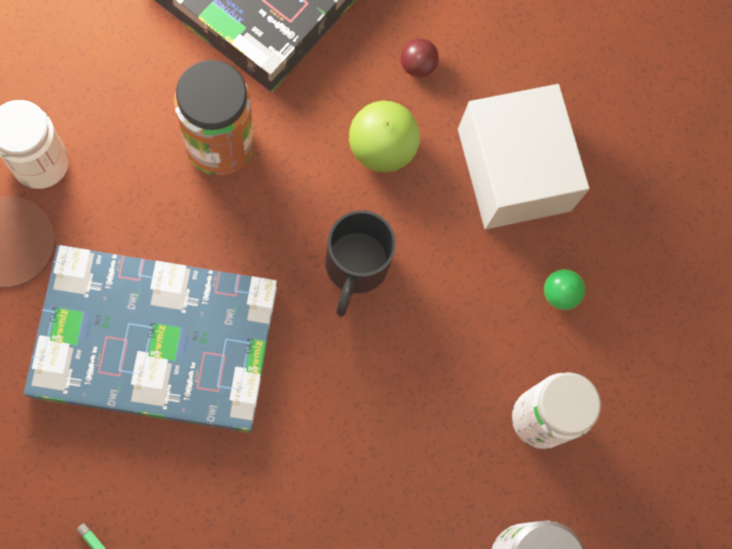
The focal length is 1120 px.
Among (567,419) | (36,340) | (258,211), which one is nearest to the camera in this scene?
(567,419)

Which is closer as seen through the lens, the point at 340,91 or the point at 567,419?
the point at 567,419

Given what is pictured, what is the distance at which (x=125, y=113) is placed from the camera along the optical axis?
4.026 feet

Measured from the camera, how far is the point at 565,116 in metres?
1.174

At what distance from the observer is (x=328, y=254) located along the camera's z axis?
1.142m

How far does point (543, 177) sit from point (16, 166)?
0.534 meters

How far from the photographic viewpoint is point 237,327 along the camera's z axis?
115.0cm

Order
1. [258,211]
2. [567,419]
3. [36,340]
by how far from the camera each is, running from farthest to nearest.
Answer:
[258,211] → [36,340] → [567,419]

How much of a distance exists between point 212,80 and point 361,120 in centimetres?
17.3

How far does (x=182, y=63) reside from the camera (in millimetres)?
1246

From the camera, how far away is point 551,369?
119.1cm

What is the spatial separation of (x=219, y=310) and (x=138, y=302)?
0.082 metres

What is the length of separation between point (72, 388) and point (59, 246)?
14.8 centimetres

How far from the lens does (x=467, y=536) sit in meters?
1.144

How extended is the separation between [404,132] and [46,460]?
49.7 centimetres

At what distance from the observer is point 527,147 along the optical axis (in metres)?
1.163

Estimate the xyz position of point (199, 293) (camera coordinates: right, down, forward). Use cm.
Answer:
(-17.1, 1.9, 115.6)

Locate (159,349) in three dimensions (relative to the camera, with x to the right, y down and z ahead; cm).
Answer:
(-20.9, 7.7, 113.9)

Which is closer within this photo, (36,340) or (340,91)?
(36,340)

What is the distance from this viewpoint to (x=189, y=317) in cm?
114.9

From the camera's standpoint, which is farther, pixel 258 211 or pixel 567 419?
pixel 258 211

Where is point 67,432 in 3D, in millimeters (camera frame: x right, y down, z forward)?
(-304, 160, 1141)

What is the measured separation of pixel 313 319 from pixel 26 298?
0.300 meters
